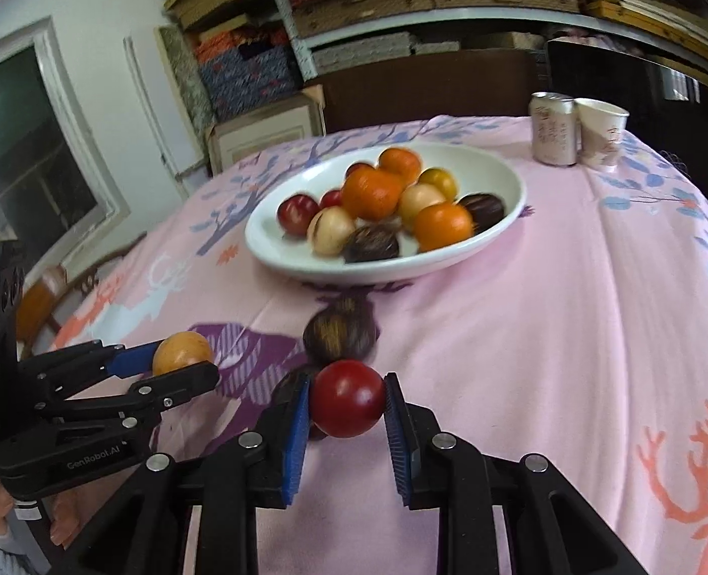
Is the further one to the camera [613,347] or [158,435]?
[158,435]

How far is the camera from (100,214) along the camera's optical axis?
1005mm

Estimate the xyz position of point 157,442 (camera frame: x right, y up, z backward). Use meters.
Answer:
(-0.134, -0.104, -0.161)

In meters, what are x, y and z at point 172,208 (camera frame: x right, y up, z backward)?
(-0.868, 0.389, -1.276)

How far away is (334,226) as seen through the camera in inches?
9.22

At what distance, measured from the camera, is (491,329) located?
0.170 metres

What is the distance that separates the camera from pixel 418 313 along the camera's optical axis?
0.194m

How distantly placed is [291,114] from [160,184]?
2.260 ft

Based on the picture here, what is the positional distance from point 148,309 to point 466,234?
1.051ft

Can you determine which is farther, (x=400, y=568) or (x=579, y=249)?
(x=579, y=249)

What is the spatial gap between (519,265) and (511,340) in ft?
0.227

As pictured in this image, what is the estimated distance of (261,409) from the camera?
16.8 centimetres

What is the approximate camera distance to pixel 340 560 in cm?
9.5

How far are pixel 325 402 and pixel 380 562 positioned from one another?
0.254 feet

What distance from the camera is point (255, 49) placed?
115.4 centimetres

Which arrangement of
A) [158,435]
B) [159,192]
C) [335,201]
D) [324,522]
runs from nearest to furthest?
[324,522], [158,435], [335,201], [159,192]

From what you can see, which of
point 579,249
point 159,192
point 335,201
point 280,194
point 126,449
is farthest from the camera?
point 159,192

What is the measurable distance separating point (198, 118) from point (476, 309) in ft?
5.498

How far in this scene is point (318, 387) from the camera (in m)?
0.113

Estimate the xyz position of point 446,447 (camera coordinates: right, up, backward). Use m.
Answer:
(0.025, -0.043, -0.073)

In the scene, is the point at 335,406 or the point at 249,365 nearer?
the point at 335,406

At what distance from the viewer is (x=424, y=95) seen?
3.140 ft
